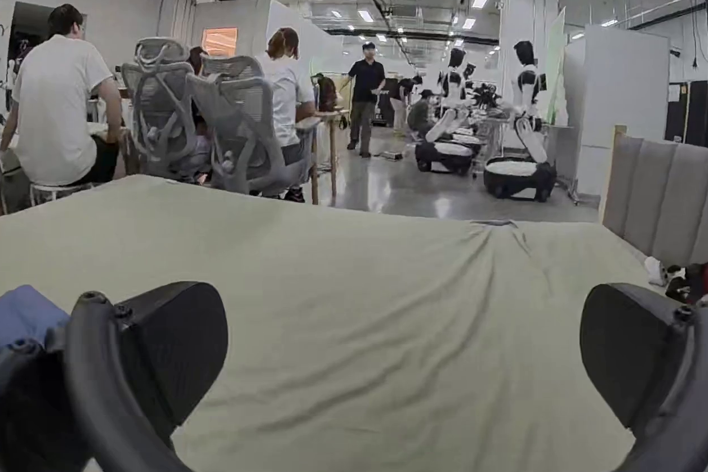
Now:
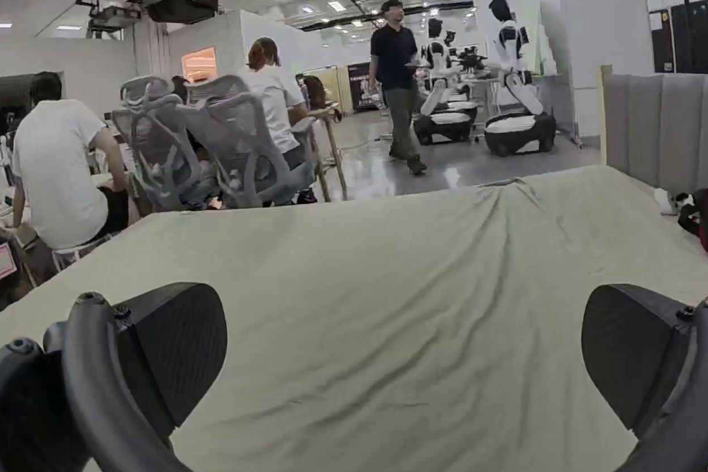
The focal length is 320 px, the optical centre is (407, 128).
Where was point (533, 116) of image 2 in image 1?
[535, 164]
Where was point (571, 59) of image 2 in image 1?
[584, 115]
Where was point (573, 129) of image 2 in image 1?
[572, 184]
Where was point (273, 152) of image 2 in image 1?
[272, 143]
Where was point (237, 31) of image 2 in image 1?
[264, 18]
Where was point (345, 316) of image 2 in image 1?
[310, 322]
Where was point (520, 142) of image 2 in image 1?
[517, 187]
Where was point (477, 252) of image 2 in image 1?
[458, 286]
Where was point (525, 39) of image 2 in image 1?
[543, 86]
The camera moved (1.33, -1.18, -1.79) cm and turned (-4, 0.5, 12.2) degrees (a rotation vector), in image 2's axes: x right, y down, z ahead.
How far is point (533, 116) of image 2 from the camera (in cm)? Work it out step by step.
In image 1: (535, 164)
Lens distortion: too large to triangulate
Depth ≈ 298.3 cm
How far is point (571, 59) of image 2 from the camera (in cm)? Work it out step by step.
In image 1: (584, 115)
Lens distortion: too large to triangulate
Depth ≈ 286.0 cm
